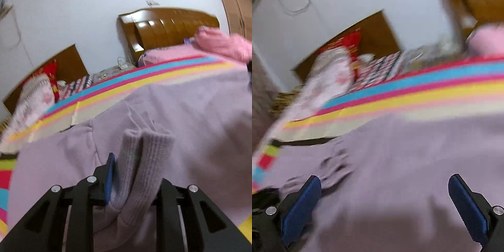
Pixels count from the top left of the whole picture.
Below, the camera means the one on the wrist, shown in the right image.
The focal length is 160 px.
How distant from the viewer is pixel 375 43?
1468 mm

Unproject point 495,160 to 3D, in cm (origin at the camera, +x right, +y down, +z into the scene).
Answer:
(12.7, 3.6, 13.9)

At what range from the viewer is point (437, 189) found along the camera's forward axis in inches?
6.10

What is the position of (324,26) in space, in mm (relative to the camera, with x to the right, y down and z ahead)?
(-595, -1101, 1473)

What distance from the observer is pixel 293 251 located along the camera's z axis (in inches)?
6.83

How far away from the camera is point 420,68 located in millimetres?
1104

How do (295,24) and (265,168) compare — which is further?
(295,24)

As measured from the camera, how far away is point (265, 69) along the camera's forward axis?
1.96 m

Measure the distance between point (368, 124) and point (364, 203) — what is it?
16.2 centimetres

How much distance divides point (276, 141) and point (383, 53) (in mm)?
1313

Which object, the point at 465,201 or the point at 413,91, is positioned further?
the point at 413,91

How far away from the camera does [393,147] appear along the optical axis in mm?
241

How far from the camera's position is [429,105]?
306 mm

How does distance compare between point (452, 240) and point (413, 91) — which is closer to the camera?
point (452, 240)

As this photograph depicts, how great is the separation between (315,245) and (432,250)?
162 millimetres

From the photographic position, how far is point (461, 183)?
9.0 cm

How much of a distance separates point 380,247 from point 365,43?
1.67m
